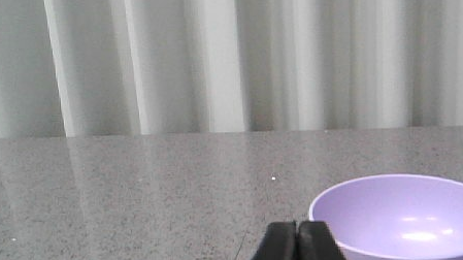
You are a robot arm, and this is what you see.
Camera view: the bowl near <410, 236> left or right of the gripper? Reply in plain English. The lateral correction needed for the bowl near <410, 236> is to the right.
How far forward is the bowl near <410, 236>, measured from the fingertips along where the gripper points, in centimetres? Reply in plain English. Only counting the approach direction, the bowl near <410, 236> is forward of the fingertip plane by 23.5 cm.
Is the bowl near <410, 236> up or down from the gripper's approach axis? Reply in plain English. In the gripper's frame, pointing straight at the bowl near <410, 236> requires the gripper to move down.
